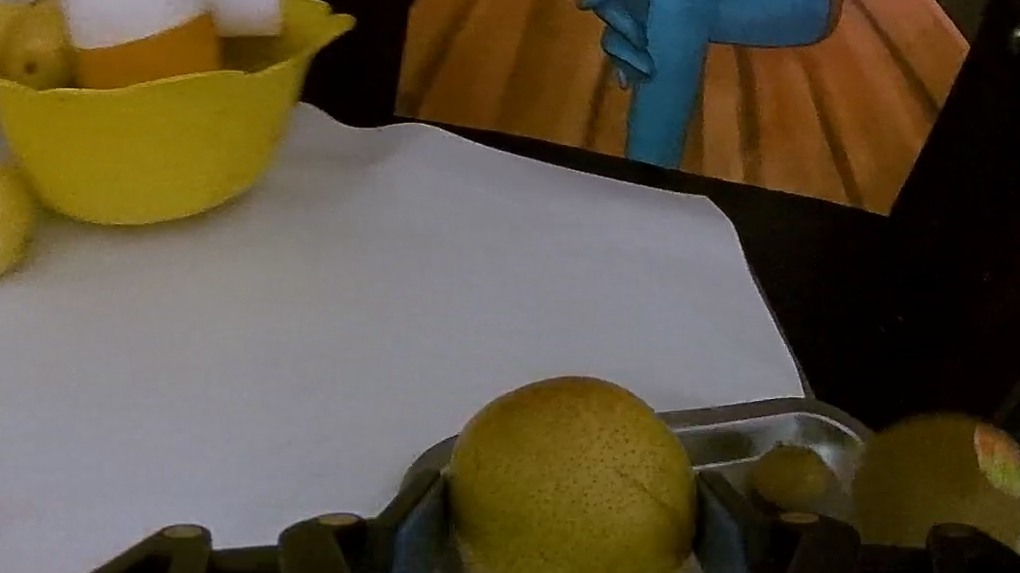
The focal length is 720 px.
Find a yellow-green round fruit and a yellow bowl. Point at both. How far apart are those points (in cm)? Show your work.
Yellow-green round fruit: at (569, 488), depth: about 13.8 cm
Yellow bowl: at (172, 148), depth: about 28.8 cm
Gap across the image: about 21.3 cm
Depth gap = 28.8 - 13.8 = 15.0 cm
Distance = sqrt(gap across the image^2 + depth gap^2) = sqrt(21.3^2 + 15.0^2) = 26.1 cm
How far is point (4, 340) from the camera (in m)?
0.24
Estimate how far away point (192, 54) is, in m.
0.30
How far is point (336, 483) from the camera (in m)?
0.25
